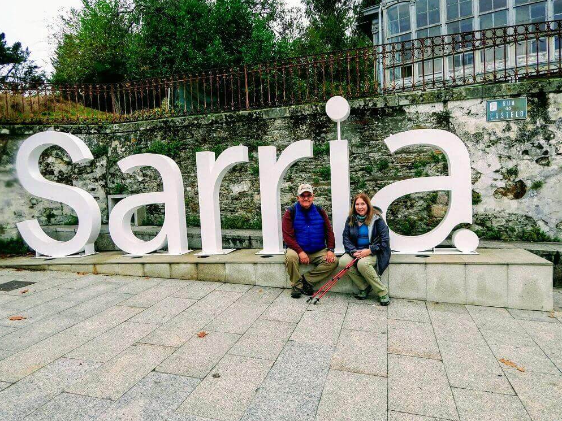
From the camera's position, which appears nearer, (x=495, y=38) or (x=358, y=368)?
(x=358, y=368)

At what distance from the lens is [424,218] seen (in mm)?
6681

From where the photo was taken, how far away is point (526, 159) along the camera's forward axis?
6.08 metres

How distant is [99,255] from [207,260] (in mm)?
2407

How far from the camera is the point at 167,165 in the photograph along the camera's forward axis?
19.8 ft

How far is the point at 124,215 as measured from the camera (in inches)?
247

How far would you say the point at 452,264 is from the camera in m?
4.67

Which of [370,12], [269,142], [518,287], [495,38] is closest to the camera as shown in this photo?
[518,287]

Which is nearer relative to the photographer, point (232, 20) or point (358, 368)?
point (358, 368)

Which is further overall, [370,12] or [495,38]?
[370,12]

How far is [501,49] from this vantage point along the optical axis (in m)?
8.56

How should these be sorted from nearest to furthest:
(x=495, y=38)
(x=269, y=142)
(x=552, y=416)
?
(x=552, y=416) → (x=495, y=38) → (x=269, y=142)

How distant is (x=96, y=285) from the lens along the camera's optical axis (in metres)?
5.52

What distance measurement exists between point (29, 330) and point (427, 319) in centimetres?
430

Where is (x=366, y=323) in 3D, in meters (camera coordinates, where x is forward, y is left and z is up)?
(4.01, -0.93, -1.23)

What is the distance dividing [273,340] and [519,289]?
3129 mm

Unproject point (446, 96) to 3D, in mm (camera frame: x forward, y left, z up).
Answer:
(6377, -2852, 1960)

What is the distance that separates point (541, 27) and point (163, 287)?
29.5ft

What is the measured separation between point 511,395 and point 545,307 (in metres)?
2.35

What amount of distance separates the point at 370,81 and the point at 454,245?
386 cm

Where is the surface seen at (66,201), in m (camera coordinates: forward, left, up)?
(6.39, 3.73, 0.16)

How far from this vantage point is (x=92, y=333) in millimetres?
3785

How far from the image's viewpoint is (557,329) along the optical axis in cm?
388
